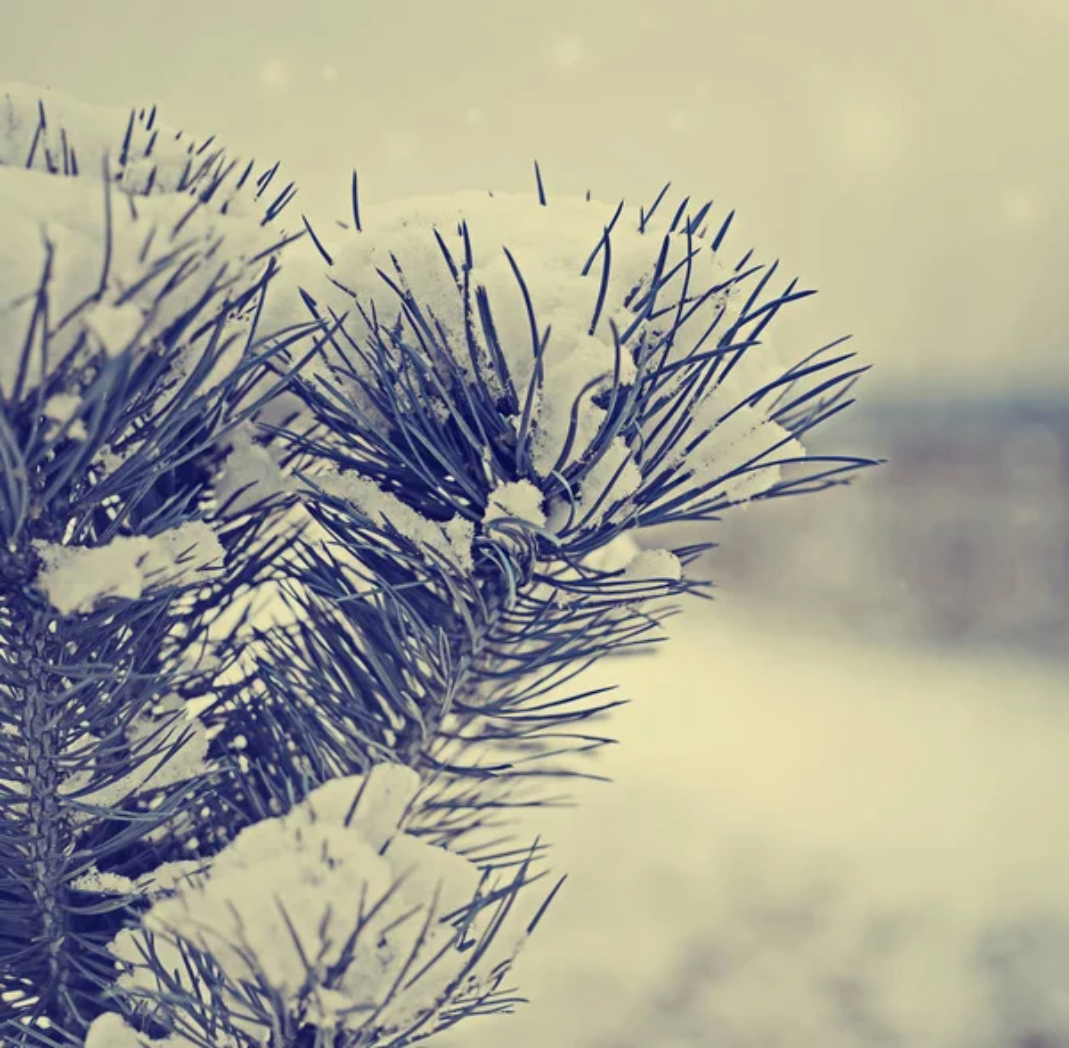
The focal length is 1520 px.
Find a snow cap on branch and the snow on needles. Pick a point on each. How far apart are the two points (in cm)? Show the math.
Snow cap on branch: pixel (125, 565), depth ≈ 32.5 cm
Snow on needles: pixel (554, 321), depth ≈ 35.0 cm
Gap in the image plane ≈ 10.8 cm
Depth gap = 35.0 - 32.5 = 2.5 cm
Distance = √(gap in the image plane² + depth gap²) = √(10.8² + 2.5²) = 11.1 cm
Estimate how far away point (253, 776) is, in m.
0.439
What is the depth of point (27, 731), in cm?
36.7
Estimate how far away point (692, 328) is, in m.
0.370
